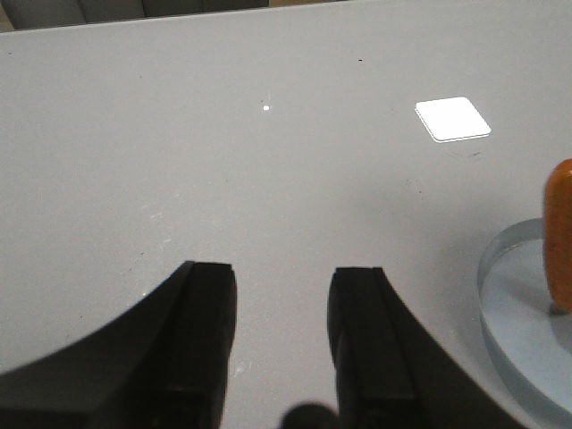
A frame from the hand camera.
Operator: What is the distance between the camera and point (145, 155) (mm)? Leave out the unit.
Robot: 494
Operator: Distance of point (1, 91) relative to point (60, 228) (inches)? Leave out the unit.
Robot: 11.0
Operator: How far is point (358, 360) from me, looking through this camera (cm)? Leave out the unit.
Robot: 8.0
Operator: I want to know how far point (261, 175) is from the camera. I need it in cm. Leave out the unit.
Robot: 47.0
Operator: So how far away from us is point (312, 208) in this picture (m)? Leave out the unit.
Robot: 0.438
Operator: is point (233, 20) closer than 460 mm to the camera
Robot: Nope.
